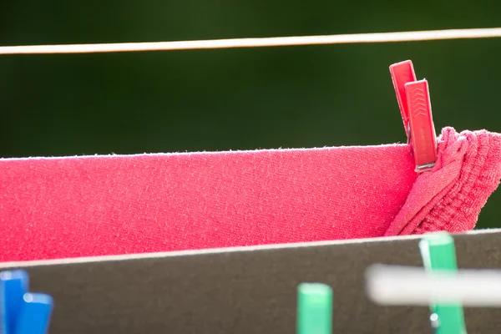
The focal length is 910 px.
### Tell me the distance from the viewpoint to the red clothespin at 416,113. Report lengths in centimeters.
around 62.0 cm

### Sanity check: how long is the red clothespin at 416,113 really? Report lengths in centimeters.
around 7.6 cm

